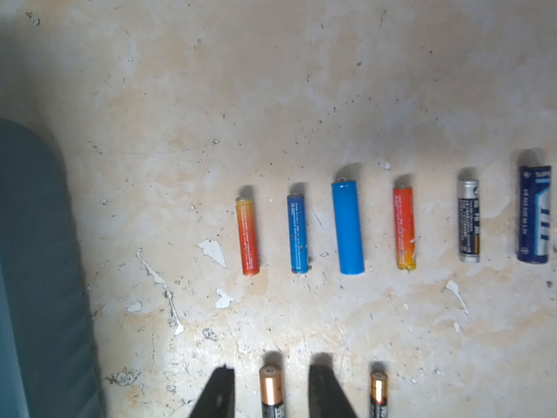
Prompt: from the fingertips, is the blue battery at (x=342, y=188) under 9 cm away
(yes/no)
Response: No.

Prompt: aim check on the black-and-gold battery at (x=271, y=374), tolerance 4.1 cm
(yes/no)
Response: No.

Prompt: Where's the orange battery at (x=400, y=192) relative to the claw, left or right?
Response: Right.

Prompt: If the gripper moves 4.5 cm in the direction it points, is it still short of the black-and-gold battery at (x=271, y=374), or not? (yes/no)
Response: Yes.

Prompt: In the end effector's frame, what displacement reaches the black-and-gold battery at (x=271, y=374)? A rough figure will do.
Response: Right by 0.01 m, down by 0.08 m, forward by 0.07 m.

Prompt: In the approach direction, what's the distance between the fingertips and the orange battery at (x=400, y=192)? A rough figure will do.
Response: 0.10 m.

